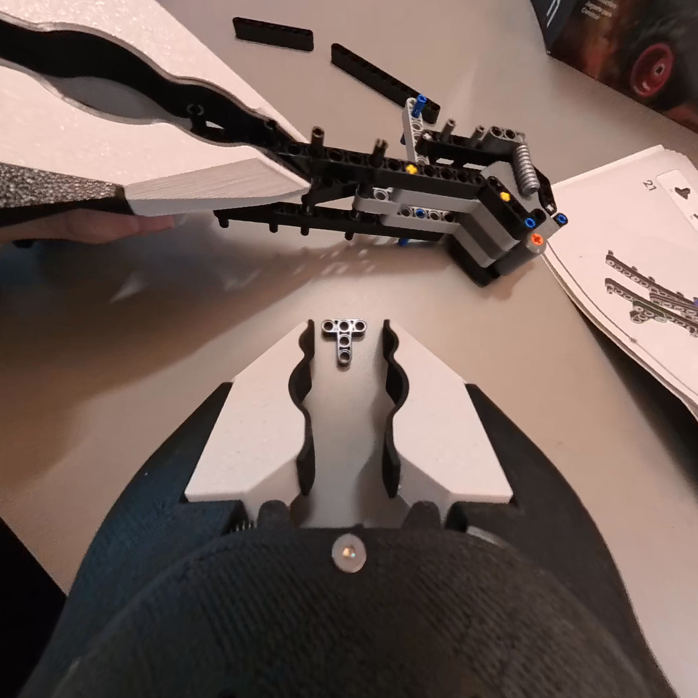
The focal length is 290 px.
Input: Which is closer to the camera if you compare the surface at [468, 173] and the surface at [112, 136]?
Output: the surface at [112, 136]
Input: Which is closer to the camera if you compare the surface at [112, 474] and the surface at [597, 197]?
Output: the surface at [112, 474]
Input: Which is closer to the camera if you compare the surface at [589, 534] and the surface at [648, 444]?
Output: the surface at [589, 534]
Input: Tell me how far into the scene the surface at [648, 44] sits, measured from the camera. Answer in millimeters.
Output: 186 millimetres
